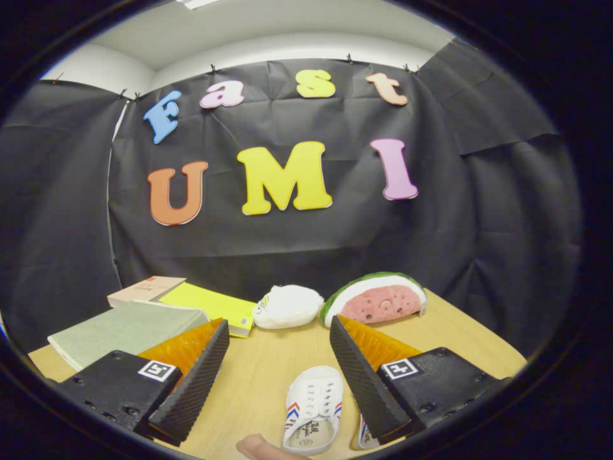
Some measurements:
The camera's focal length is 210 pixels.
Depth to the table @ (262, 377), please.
10.7 inches

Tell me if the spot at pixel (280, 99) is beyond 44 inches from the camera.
No

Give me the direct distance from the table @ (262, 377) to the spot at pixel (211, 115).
42.7 inches

